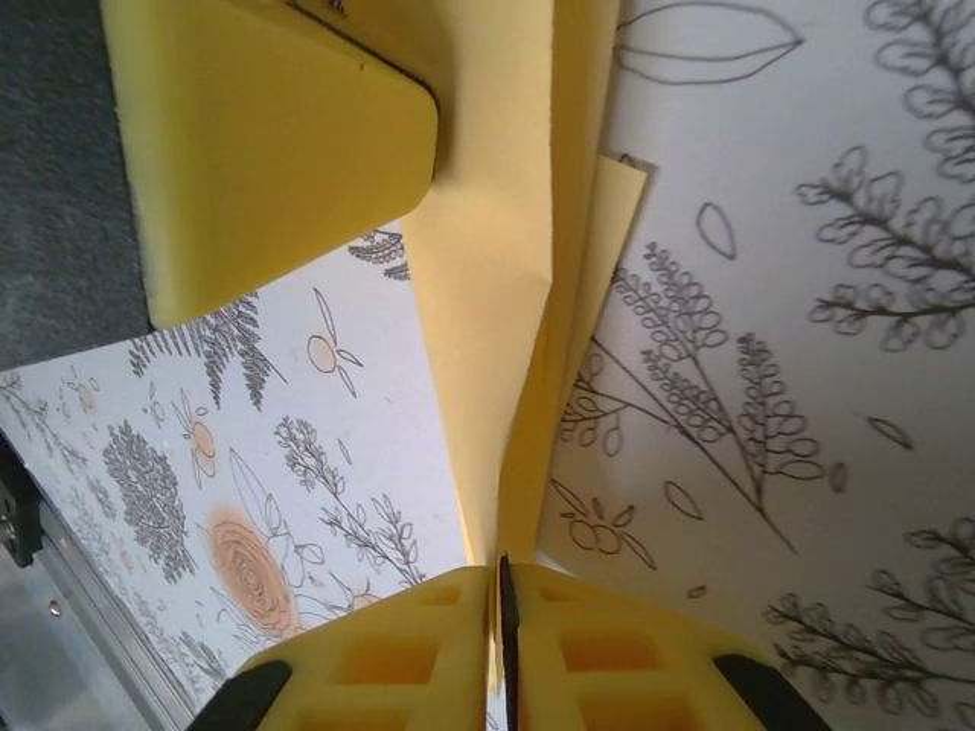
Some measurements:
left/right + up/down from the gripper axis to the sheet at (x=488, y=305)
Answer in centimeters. left: 0.2; up: 4.2
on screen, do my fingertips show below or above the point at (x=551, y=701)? Above
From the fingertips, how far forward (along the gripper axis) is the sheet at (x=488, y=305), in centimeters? 1.4
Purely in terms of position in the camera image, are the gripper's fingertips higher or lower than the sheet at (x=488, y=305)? Lower
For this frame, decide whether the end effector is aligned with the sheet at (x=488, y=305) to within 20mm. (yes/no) No
